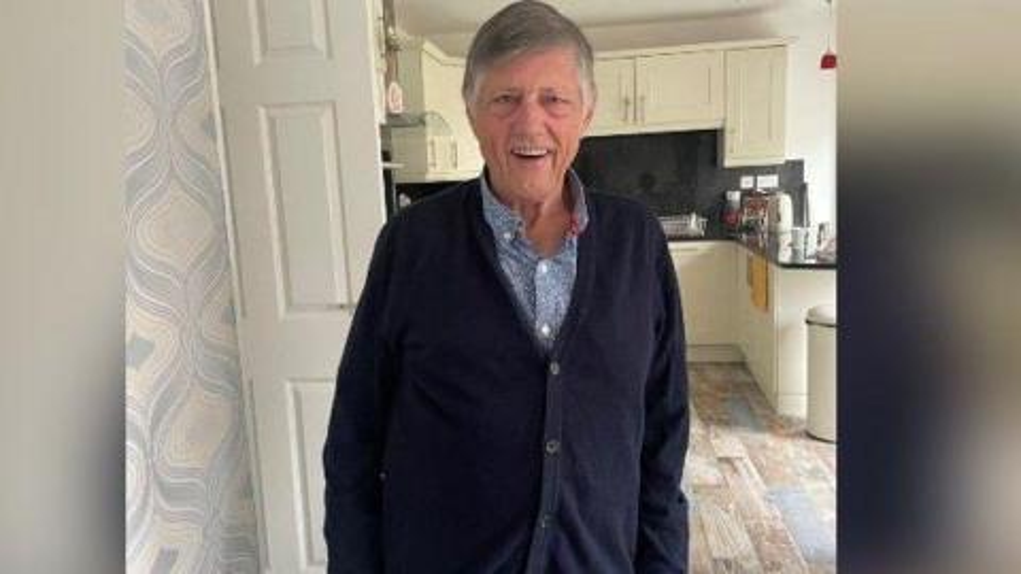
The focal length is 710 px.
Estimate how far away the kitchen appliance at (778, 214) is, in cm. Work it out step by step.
Edge pixels: (780, 190), (780, 232)
True size ≈ 26.6 cm
Apparent size = 232 - 190 = 42 px
Depth = focal length · true size / apparent size = 710 · 26.6 / 42 = 449.7 cm
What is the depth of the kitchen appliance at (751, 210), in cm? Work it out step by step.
Edge pixels: (753, 190), (753, 233)
True size ≈ 29.7 cm
Apparent size = 233 - 190 = 43 px
Depth = focal length · true size / apparent size = 710 · 29.7 / 43 = 490.4 cm
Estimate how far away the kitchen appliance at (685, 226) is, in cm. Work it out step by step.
Edge pixels: (660, 223), (707, 220)
True size ≈ 34.2 cm
Apparent size = √((707 - 660)² + (223 - 220)²) = 47 px
Depth = focal length · true size / apparent size = 710 · 34.2 / 47 = 516.6 cm
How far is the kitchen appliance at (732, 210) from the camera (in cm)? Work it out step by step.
Edge pixels: (732, 190), (732, 231)
True size ≈ 29.3 cm
Apparent size = 231 - 190 = 41 px
Depth = focal length · true size / apparent size = 710 · 29.3 / 41 = 507.4 cm
